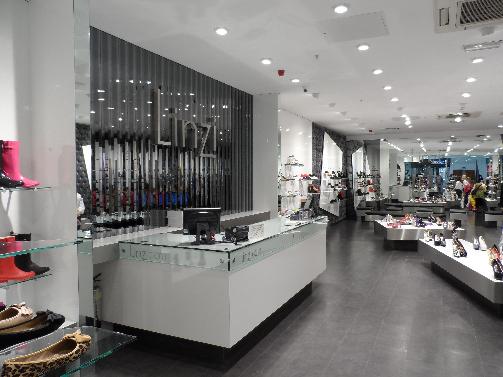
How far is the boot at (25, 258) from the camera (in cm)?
287.1
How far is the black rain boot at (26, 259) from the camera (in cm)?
287.1
